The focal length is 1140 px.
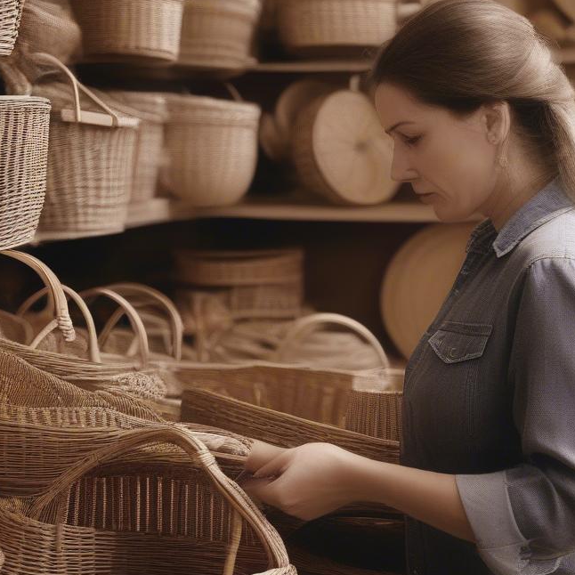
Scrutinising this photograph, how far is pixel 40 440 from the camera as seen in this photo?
1.62 meters

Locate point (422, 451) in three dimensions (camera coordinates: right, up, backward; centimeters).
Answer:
(18, -22, -149)

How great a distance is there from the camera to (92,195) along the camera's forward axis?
235 centimetres

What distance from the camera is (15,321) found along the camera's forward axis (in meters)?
2.24

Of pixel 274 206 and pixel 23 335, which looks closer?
pixel 23 335

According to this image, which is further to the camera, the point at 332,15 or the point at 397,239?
the point at 397,239

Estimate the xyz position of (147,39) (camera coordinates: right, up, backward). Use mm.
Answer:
(-321, 567, -2599)

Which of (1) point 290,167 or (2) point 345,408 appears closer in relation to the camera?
(2) point 345,408

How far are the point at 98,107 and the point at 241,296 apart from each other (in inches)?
49.5

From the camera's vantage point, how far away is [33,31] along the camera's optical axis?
2153mm

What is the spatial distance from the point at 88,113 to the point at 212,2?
101cm

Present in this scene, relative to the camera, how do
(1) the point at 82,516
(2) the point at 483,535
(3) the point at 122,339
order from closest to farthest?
(2) the point at 483,535 → (1) the point at 82,516 → (3) the point at 122,339

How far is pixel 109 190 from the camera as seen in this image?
2.41 m

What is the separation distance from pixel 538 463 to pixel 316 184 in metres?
2.40

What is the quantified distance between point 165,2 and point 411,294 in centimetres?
161

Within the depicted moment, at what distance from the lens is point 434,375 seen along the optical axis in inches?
57.7

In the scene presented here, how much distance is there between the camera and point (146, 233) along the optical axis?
366 centimetres

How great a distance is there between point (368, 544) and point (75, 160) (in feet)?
3.16

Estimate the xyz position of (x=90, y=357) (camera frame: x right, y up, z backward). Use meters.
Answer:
(-0.36, -0.13, -2.07)

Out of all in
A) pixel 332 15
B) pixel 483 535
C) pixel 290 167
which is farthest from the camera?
pixel 290 167

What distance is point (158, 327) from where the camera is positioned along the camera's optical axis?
2.98 m

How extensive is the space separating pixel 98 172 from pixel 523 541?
136 centimetres

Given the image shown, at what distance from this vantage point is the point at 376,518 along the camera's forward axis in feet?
6.34
